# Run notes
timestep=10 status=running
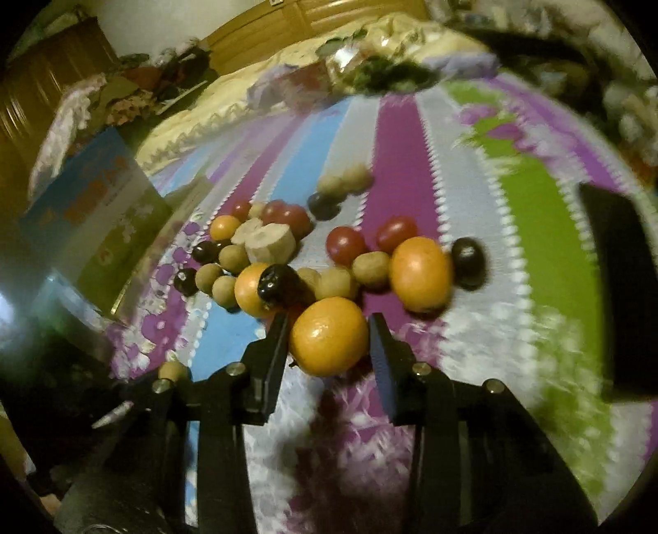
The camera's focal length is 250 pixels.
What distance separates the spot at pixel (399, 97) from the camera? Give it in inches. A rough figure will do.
14 inches.

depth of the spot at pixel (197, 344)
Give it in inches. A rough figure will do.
7 inches.

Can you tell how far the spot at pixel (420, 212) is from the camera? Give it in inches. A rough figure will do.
7 inches.

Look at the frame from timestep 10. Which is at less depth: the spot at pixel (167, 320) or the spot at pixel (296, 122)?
The spot at pixel (167, 320).

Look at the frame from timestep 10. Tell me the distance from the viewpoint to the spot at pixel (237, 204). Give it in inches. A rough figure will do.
10 inches.

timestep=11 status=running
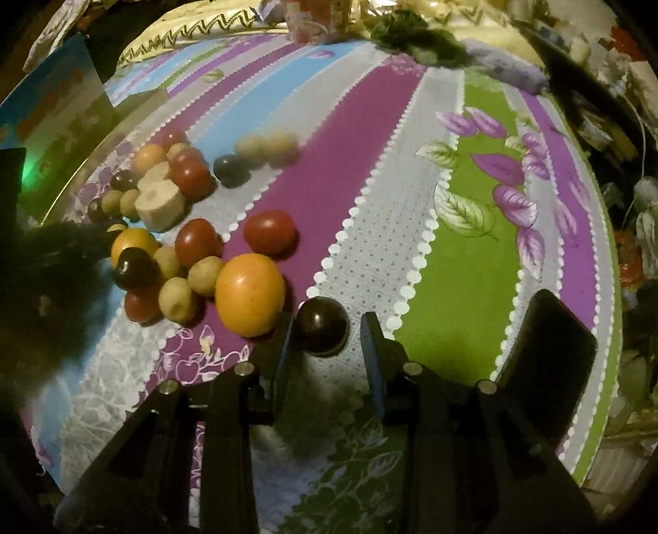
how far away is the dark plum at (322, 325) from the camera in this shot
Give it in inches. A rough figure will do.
4 inches.

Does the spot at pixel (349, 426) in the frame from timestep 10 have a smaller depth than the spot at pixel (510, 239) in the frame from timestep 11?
Yes.

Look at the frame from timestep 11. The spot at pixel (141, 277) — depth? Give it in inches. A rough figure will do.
4 inches.

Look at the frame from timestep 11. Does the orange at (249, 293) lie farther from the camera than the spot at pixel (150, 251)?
No.

